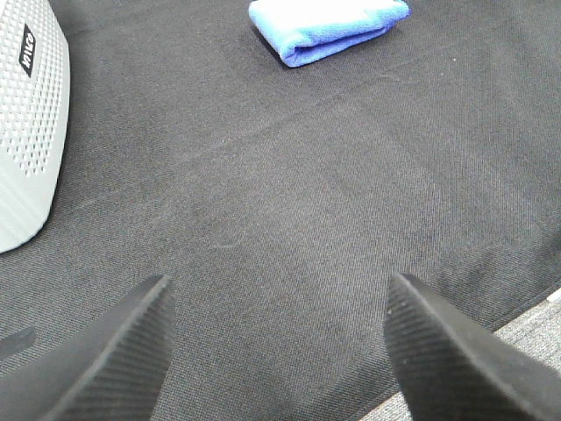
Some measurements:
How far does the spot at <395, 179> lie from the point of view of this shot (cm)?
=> About 43.2cm.
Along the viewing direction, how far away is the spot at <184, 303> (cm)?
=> About 36.6cm.
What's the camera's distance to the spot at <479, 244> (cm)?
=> About 38.7cm.
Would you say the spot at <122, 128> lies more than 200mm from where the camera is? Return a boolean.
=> True
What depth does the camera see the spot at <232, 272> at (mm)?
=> About 381mm.
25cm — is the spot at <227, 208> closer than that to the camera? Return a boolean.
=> False
